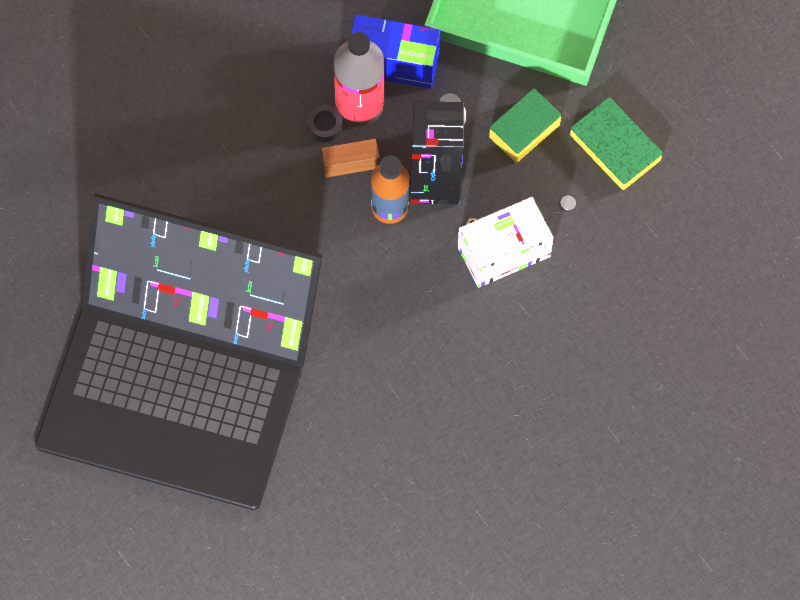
Input: Estimate how far from the lens the surface at 268,281 is.
Output: Close to 3.98 m.
Input: How far is the surface at 575,225 to the box @ 437,152?
Output: approx 0.27 m
Input: Could you estimate how far the sponge @ 525,125 is from the camera?
Output: It's roughly 4.16 m from the lens.
Input: How far from the camera would you say the bottle @ 390,190 is?
Output: Maybe 4.04 m.
